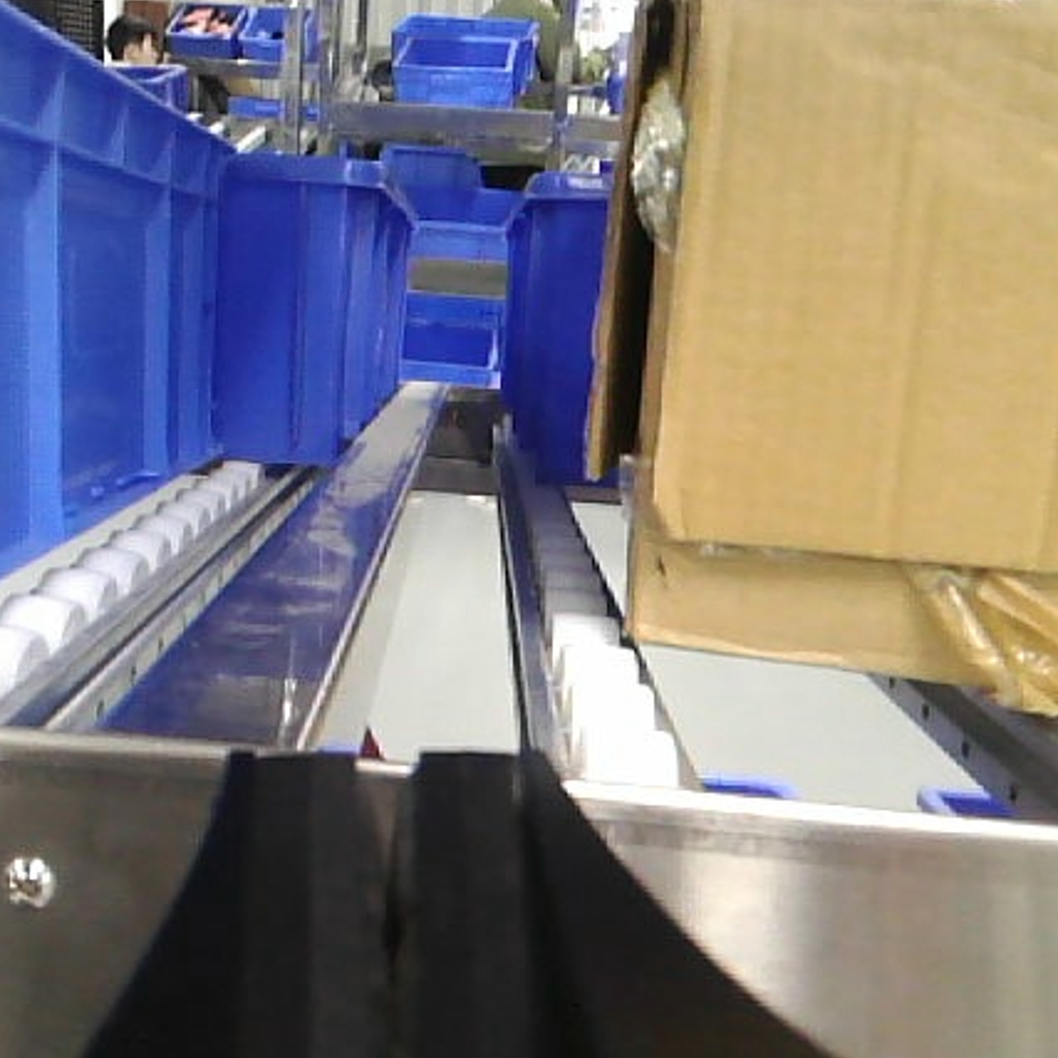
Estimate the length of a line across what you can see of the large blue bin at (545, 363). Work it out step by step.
True size ≈ 16.5 cm
Endpoints: (536, 468), (564, 175)
Size in the image = √((564 - 536)² + (468 - 175)²) = 294 px
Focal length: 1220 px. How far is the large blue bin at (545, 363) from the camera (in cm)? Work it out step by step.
Depth = focal length × true size / size in the image = 1220 × 16.5 / 294 = 68.5 cm
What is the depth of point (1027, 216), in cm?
33.3
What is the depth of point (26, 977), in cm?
23.1
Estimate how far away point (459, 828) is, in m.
0.097
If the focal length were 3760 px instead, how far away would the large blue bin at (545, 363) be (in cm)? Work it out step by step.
Depth = focal length × true size / size in the image = 3760 × 16.5 / 294 = 211.0 cm
